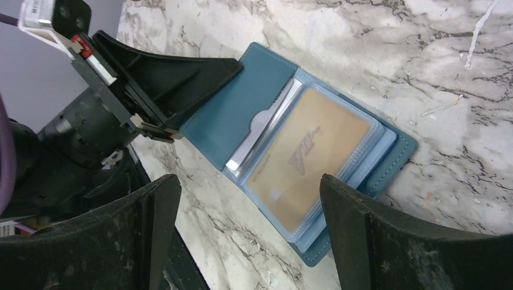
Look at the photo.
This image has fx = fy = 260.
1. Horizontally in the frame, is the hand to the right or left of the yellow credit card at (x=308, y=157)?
left
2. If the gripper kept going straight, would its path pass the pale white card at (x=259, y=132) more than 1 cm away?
yes
